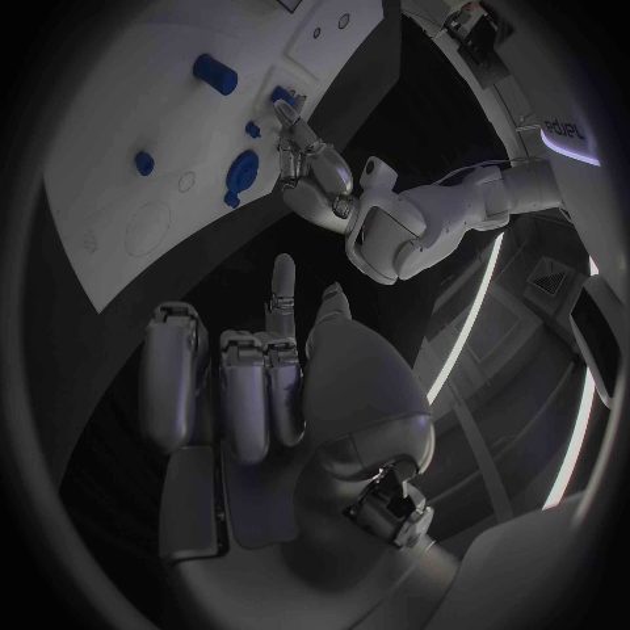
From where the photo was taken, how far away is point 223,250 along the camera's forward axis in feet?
1.259

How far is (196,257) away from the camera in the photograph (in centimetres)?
28.9

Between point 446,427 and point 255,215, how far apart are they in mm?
2634

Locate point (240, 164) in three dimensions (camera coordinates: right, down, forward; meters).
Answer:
(-0.101, -0.172, 0.206)

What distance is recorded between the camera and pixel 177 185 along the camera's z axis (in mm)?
144

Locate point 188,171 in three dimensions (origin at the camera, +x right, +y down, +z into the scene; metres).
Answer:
(-0.138, -0.129, 0.144)

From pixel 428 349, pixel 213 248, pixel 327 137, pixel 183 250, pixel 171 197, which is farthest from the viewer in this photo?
pixel 428 349

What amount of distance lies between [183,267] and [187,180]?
0.153 meters

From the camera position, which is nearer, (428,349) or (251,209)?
(251,209)

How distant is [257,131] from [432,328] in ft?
7.929

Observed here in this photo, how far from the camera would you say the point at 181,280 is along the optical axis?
11.26 inches

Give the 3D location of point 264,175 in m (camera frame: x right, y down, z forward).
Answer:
(-0.094, -0.226, 0.307)

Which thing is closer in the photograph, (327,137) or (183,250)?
(183,250)

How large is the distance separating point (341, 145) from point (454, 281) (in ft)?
7.054

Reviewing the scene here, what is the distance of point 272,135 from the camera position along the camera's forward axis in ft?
0.751

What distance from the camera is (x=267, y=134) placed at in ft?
0.707

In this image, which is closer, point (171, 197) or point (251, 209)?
point (171, 197)

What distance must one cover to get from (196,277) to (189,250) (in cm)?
10.3

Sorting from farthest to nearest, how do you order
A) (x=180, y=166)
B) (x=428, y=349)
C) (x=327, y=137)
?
(x=428, y=349), (x=327, y=137), (x=180, y=166)

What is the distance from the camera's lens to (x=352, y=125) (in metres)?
0.483

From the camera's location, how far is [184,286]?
311mm

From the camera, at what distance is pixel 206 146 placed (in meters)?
0.130

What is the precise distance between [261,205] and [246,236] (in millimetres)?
95
